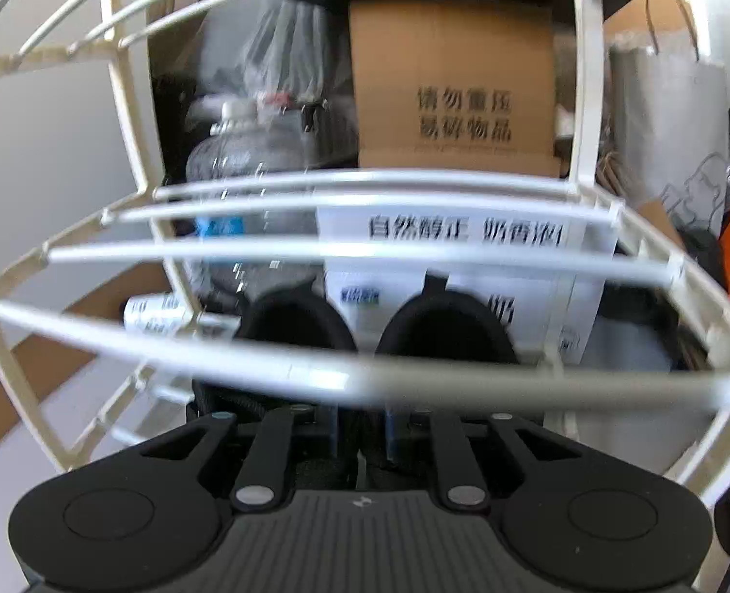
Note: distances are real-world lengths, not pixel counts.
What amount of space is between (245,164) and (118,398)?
346 mm

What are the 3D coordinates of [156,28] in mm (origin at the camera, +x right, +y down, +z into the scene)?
(-182, -237, 207)

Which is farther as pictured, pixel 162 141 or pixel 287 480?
pixel 162 141

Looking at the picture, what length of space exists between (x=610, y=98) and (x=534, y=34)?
0.481ft

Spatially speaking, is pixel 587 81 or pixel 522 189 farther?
pixel 522 189

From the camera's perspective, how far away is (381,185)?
0.291 metres

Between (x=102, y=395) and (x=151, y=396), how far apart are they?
0.090m

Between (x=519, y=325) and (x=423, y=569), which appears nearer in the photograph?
(x=423, y=569)

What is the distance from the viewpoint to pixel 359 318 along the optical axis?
0.374 meters

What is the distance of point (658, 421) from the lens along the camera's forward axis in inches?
10.27

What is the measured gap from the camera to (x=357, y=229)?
0.324 meters

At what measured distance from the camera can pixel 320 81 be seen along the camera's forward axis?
19.14 inches

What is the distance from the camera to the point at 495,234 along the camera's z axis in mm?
289

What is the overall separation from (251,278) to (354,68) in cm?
32.7

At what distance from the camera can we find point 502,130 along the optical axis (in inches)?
16.48

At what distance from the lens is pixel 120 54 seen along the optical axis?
0.226m

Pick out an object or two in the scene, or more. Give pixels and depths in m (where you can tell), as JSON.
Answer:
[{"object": "cardboard box", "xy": [454, 98], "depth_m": 0.411}, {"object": "white wire shoe rack", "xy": [319, 253]}, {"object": "large water bottle", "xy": [235, 170]}, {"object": "white milk carton", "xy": [464, 268]}]

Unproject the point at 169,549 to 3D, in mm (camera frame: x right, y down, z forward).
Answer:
(-30, 39, 39)
